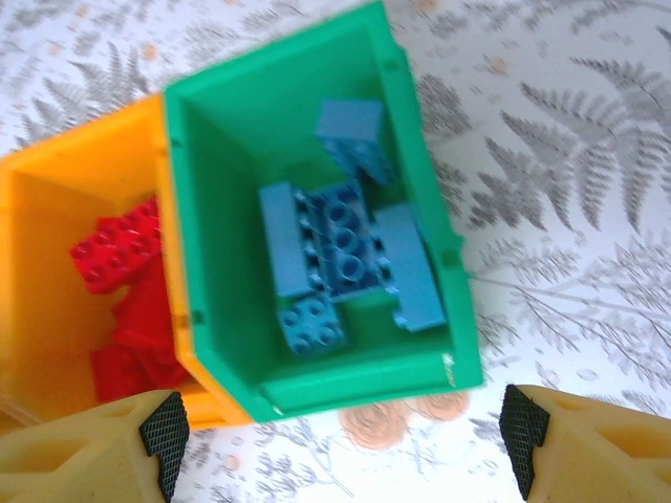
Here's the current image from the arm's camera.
With the gripper as reference, the red bricks at [115, 252] sits to the left.
In the end effector frame, the vertical misalignment between the approach axis and the green bin at [241, 136] is 2.9 cm up.
To line up with the green bin at [241, 136], the gripper must shift left.
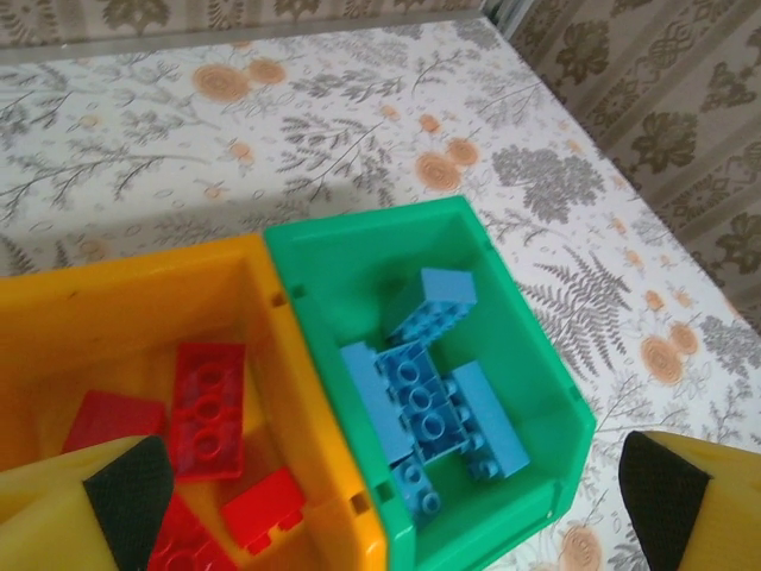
With the gripper as reference, the orange-yellow bin at [119, 297] sits to the left.
To line up with the green bin at [523, 345], the gripper must shift right.
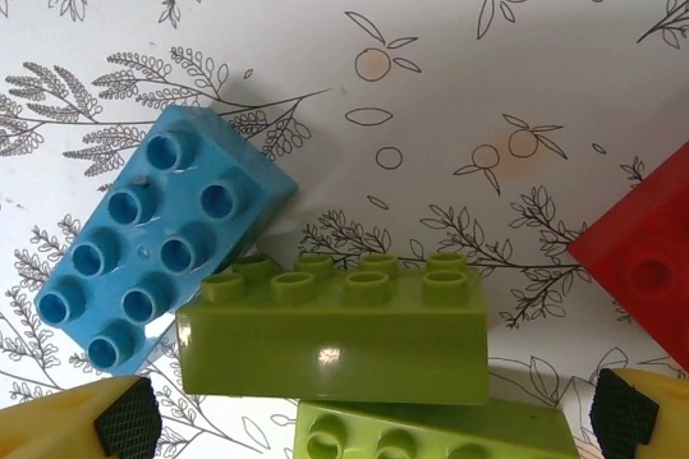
With the gripper as reference, the blue lego sits to the left.
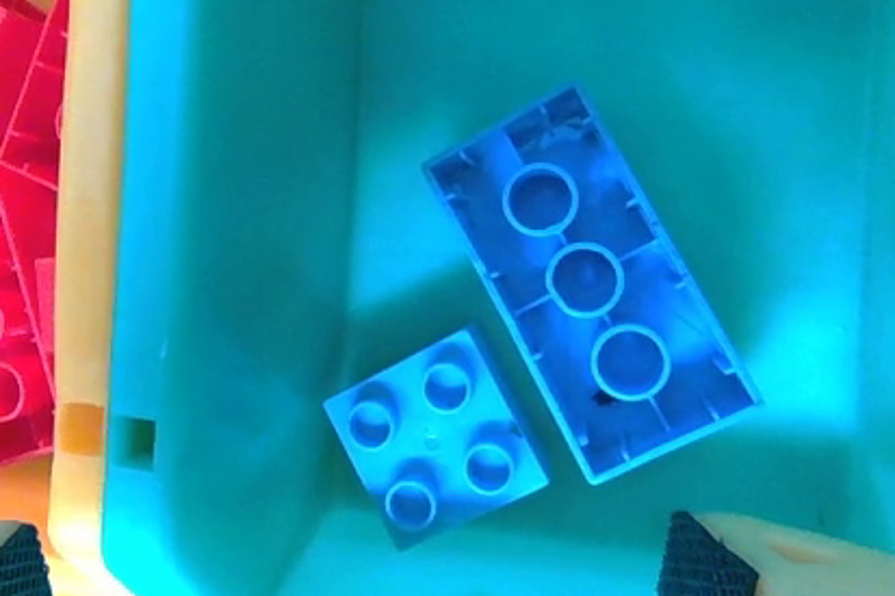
With the gripper as reference, the green container at [230, 148] sits to the left.
